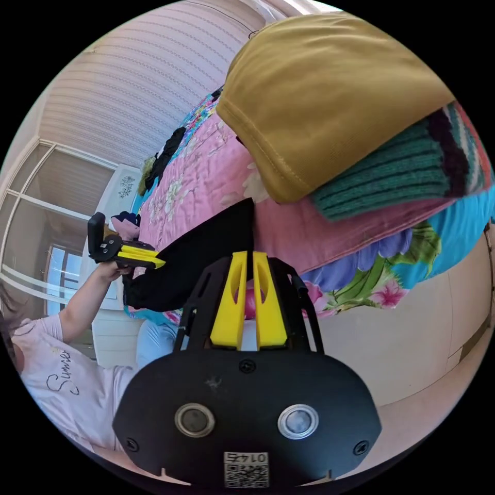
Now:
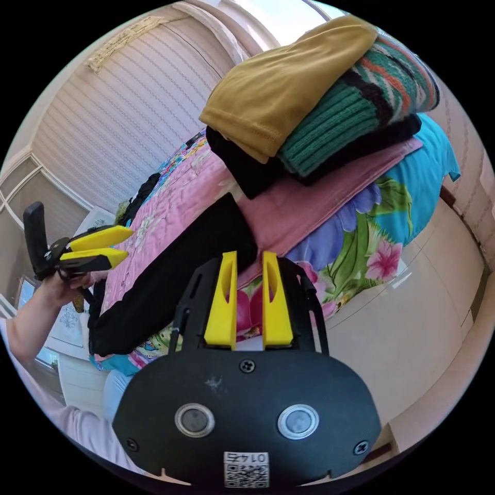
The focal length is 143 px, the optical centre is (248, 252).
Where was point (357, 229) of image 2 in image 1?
[371, 270]
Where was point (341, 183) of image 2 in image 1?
[374, 218]
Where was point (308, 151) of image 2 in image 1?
[342, 208]
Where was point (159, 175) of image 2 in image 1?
[184, 129]
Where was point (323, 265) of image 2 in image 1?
[329, 289]
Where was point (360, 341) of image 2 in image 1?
[361, 326]
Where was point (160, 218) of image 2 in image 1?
[188, 190]
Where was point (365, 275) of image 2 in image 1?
[368, 297]
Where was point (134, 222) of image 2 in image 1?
[162, 183]
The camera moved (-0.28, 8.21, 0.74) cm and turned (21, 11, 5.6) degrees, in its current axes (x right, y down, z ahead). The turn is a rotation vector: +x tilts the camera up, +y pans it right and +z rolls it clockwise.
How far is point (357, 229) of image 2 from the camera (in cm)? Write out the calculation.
Same point in image 1: (371, 270)
Lens distortion: too large to triangulate
Depth ≈ 13.1 cm
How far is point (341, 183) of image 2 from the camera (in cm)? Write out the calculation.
Same point in image 1: (374, 218)
Lens distortion: too large to triangulate
Depth ≈ 13.7 cm
